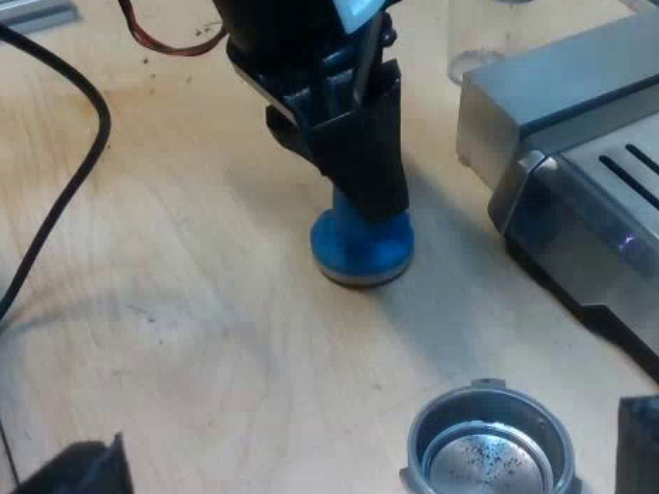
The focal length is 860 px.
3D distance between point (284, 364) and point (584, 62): 0.221 m
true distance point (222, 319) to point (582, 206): 0.171 m
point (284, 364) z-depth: 0.384 m
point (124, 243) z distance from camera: 0.443 m
